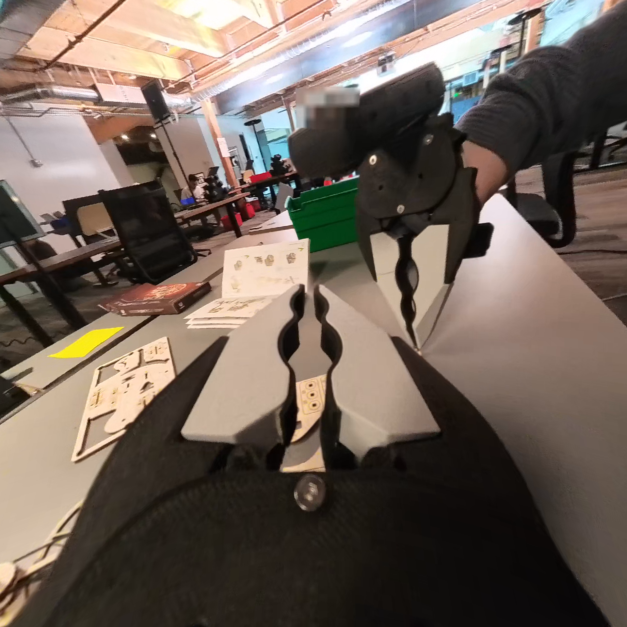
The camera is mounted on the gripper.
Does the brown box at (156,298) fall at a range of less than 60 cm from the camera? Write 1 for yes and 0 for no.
1
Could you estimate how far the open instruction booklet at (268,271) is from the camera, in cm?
43.0
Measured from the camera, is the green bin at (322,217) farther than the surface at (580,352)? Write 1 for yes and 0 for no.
1
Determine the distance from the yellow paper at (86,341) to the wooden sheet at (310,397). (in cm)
44.5
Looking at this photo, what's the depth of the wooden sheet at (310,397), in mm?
218
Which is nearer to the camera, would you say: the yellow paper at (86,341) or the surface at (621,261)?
yellow paper at (86,341)
